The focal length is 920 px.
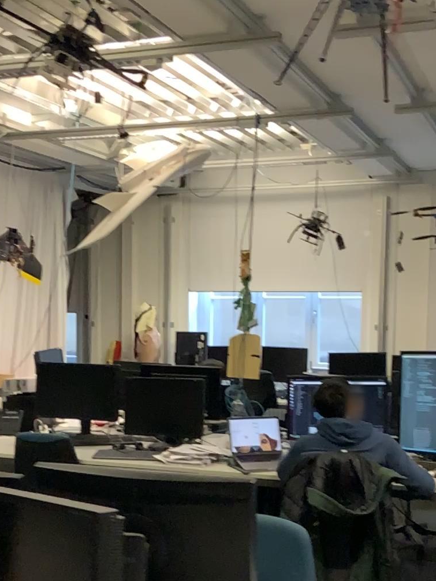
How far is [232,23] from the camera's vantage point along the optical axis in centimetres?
420

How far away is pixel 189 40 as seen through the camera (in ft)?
14.5

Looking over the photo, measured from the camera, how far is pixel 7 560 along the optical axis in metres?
1.60

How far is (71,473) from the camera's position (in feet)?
7.28

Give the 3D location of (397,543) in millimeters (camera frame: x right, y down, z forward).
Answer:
(888, 1250, 4488)

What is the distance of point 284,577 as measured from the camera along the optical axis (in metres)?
2.68

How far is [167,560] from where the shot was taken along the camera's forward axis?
6.77 ft

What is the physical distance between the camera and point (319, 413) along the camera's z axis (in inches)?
174

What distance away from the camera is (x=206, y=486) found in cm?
205

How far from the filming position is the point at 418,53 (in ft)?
14.8
